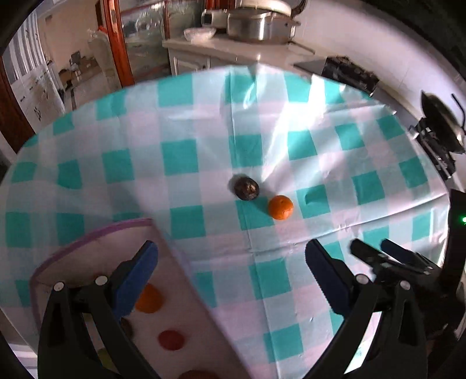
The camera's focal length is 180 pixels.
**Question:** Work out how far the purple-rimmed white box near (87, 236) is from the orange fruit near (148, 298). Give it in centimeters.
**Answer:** Approximately 11.2cm.

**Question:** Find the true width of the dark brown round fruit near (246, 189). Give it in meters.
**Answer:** I'd estimate 0.043m.

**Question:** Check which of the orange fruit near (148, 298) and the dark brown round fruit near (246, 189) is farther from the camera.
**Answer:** The dark brown round fruit is further.

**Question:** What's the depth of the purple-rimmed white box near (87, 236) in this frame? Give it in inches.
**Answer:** I'd estimate 5.9in.

